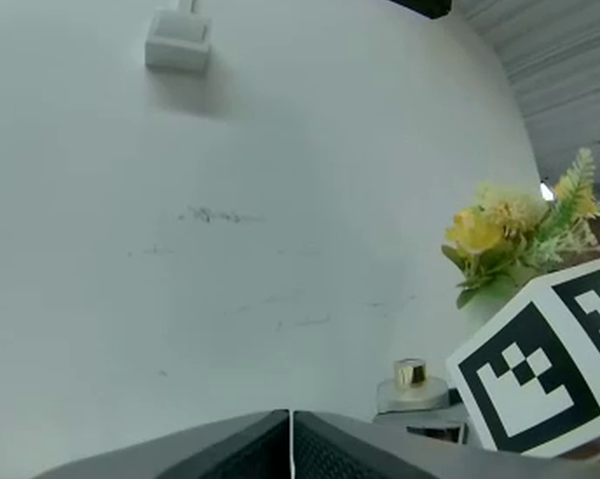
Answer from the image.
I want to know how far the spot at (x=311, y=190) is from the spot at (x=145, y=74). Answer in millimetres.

About 300 mm, straight-line.

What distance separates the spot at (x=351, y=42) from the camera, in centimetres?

Close to 56.3 cm.

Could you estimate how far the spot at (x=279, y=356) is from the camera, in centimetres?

Estimated at 33.6 cm.

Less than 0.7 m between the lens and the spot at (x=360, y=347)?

Yes.

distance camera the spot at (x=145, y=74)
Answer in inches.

Estimated at 12.6 in.

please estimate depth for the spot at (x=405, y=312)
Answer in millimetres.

Roughly 480 mm.

